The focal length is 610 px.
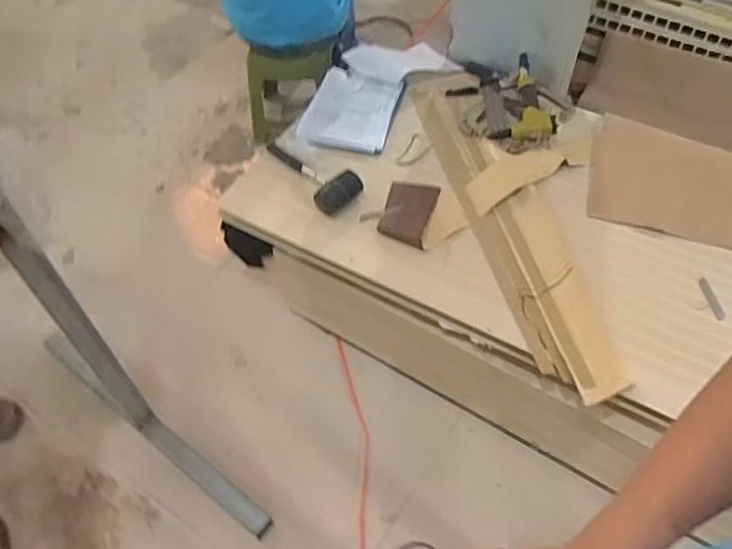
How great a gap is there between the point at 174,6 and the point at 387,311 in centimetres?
196.8

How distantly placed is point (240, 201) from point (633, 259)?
0.90 metres

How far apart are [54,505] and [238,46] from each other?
1722 millimetres

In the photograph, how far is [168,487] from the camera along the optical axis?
1.39 m

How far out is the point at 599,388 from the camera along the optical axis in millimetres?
1113

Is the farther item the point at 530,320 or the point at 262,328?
the point at 262,328

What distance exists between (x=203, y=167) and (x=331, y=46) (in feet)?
2.06

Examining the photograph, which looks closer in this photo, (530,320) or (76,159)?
(530,320)

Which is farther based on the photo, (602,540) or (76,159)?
(76,159)

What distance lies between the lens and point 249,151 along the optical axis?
80.66 inches

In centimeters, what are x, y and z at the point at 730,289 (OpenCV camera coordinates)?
(74.1, 3.1, 123.3)

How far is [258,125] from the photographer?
6.519ft

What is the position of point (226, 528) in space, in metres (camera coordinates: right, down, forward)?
(-0.301, 0.549, 1.309)

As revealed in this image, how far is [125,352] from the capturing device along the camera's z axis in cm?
143.3

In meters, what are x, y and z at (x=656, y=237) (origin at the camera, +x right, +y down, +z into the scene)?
(0.640, -0.081, 1.334)

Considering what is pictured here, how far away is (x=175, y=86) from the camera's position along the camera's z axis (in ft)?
7.46

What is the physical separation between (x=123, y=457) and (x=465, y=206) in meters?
0.99

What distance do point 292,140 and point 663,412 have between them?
1010 mm

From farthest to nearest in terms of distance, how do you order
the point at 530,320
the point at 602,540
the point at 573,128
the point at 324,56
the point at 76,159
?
1. the point at 76,159
2. the point at 324,56
3. the point at 573,128
4. the point at 530,320
5. the point at 602,540

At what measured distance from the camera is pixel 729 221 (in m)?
1.31

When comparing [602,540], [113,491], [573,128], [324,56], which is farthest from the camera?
[324,56]

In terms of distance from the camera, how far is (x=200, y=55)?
8.497 ft

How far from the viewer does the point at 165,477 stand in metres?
1.41
